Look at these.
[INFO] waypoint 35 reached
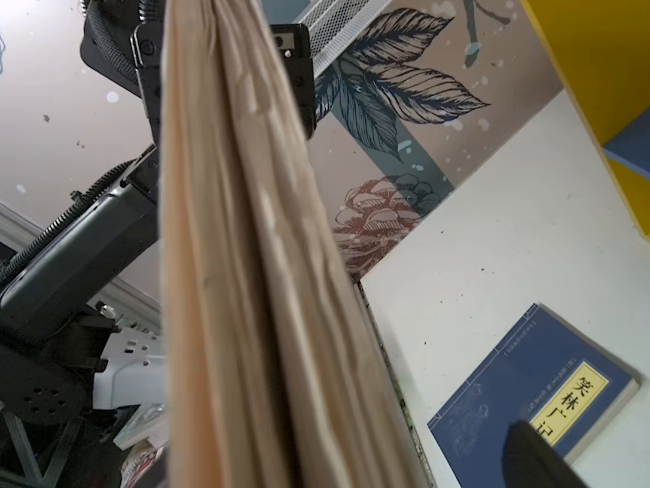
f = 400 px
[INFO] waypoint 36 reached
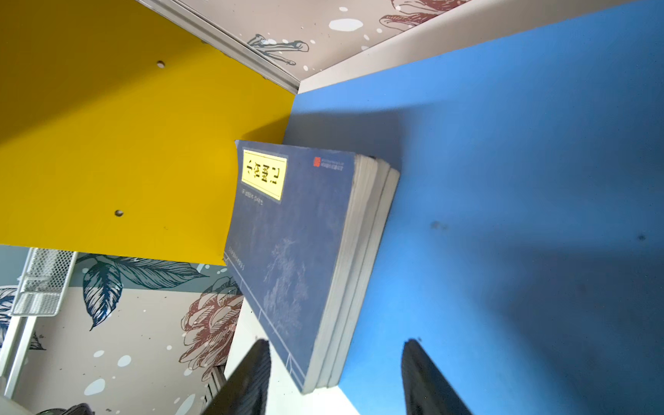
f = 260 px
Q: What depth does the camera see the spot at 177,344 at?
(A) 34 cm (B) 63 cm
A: B
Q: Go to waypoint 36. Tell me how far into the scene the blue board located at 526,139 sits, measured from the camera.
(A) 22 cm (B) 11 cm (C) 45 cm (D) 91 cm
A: B
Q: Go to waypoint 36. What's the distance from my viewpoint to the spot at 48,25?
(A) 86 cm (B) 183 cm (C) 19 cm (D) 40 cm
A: C
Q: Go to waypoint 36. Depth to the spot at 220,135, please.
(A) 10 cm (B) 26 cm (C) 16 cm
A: B
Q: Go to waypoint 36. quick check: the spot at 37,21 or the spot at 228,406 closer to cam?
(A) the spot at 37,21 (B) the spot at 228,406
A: B
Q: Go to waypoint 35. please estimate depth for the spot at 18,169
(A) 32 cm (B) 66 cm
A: B
